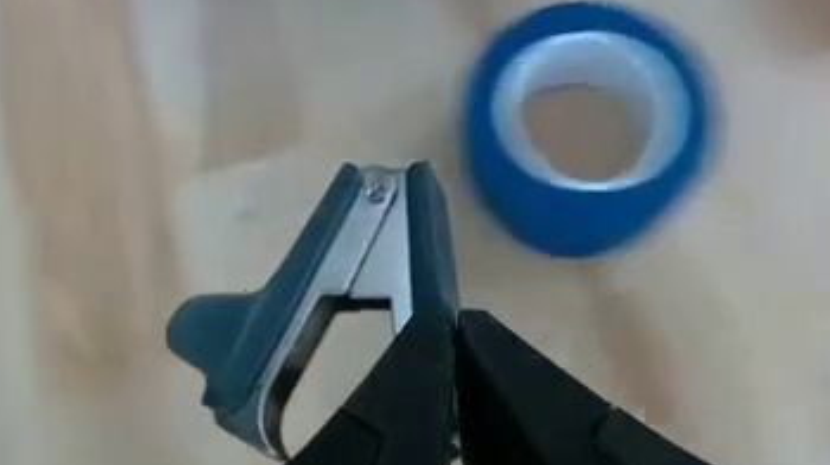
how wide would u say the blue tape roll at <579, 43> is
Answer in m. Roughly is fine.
0.06

